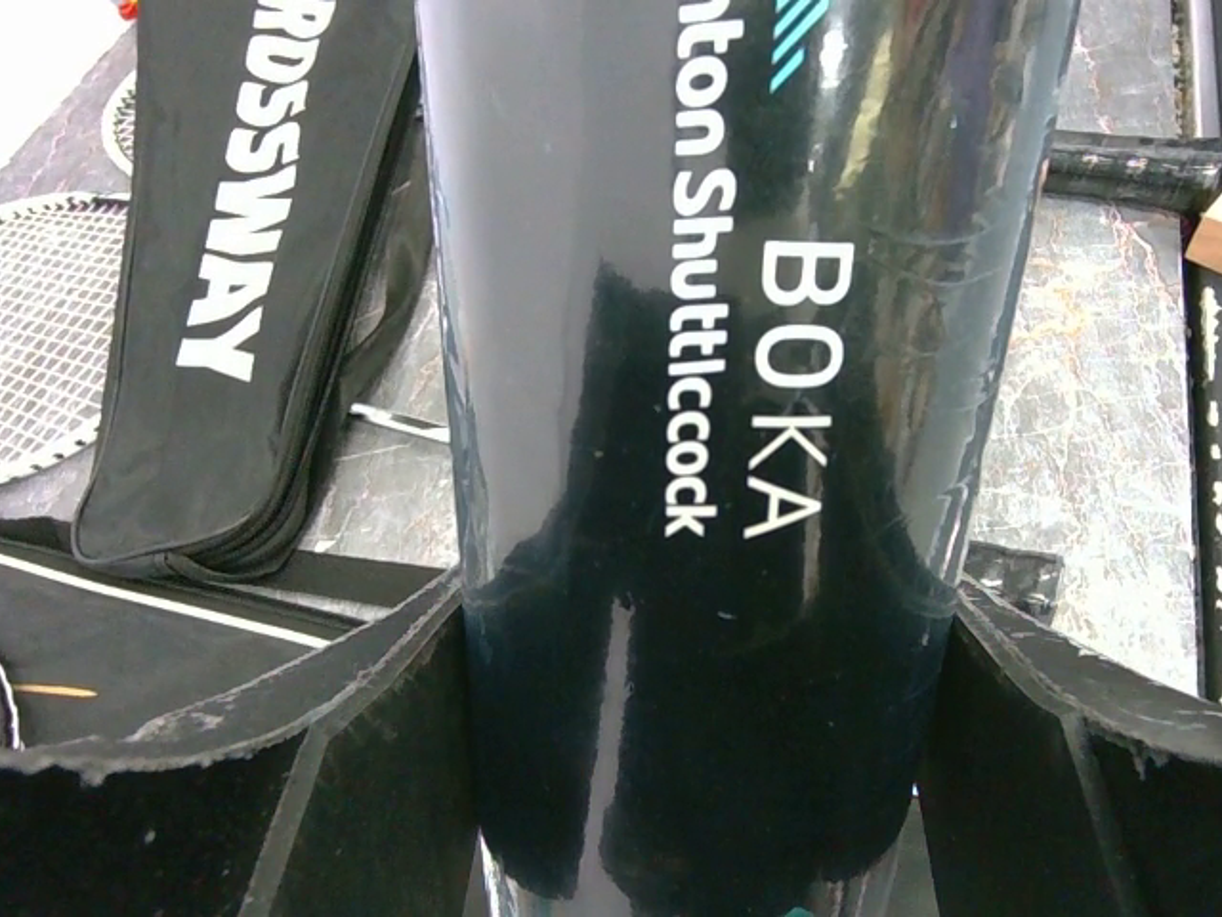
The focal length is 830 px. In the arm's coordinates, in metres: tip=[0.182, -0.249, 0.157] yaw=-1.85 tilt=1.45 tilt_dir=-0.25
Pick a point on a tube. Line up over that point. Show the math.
Tube: at (739, 170)
Spot straight below the gripper: (704, 564)
Offset right in the image ≈ 0.022 m
Offset up in the image ≈ -0.008 m (measured parallel to the ground, though from here the point appears above the landing spot)
Image right, in the arm's axes = (cos(yaw), sin(yaw)) = (cos(-1.85), sin(-1.85)) = (-0.276, -0.961)
Image up, in the arm's axes = (-sin(yaw), cos(yaw)) = (0.961, -0.276)
Move = offset right × image right + offset up × image up = 0.022 × (-0.276, -0.961) + (-0.008) × (0.961, -0.276) = (-0.014, -0.019) m
New position = tip + move = (0.182, -0.249) + (-0.014, -0.019) = (0.168, -0.268) m
Distance to move = √((-0.014)² + (-0.019)²) = 0.024 m
Lined up already (within 0.02 m)? 0.024 ≥ 0.02, so no
